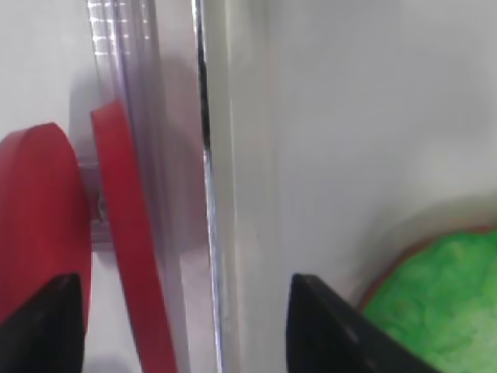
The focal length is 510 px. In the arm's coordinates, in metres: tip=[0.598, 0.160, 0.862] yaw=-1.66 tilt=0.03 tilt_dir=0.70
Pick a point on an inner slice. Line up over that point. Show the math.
Inner slice: at (135, 252)
Spot straight below the gripper: (188, 179)
Gap right in the image ≈ -0.011 m
Gap up in the image ≈ 0.013 m (measured in the arm's xy plane; from this camera angle, the point appears below the landing spot)
Image right, in the arm's axes = (cos(yaw), sin(yaw)) = (cos(-1.66), sin(-1.66)) = (-0.089, -0.996)
Image up, in the arm's axes = (-sin(yaw), cos(yaw)) = (0.996, -0.089)
Move = gap right × image right + gap up × image up = -0.011 × (-0.089, -0.996) + 0.013 × (0.996, -0.089) = (0.014, 0.010) m
Target = tip + move = (0.598, 0.160) + (0.014, 0.010) = (0.612, 0.170) m
Length of the move = √(0.014² + 0.010²) = 0.017 m
Lined up to begin with (within 0.02 m)? 0.017 < 0.02, so yes
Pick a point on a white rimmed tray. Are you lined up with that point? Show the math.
White rimmed tray: at (286, 106)
Spot straight below the gripper: (188, 179)
Gap right in the image ≈ 0.036 m
Gap up in the image ≈ 0.028 m
Image right, in the arm's axes = (cos(yaw), sin(yaw)) = (cos(-1.66), sin(-1.66)) = (-0.089, -0.996)
Image up, in the arm's axes = (-sin(yaw), cos(yaw)) = (0.996, -0.089)
Move = gap right × image right + gap up × image up = 0.036 × (-0.089, -0.996) + 0.028 × (0.996, -0.089) = (0.025, -0.038) m
Target = tip + move = (0.598, 0.160) + (0.025, -0.038) = (0.623, 0.122) m
Length of the move = √(0.025² + (-0.038)²) = 0.045 m
Lined up (within 0.02 m)? 0.045 ≥ 0.02, so no
